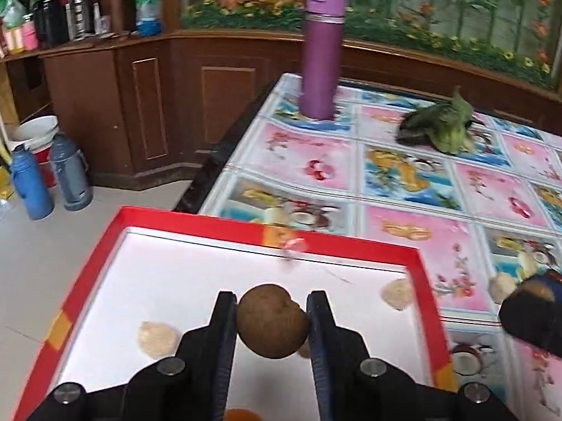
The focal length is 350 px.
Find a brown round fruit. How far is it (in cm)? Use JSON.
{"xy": [271, 323], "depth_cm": 10.6}
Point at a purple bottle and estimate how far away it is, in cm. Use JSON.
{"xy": [324, 25], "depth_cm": 44.6}
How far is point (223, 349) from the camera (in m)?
0.09
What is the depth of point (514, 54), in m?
1.11
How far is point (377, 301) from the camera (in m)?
0.27
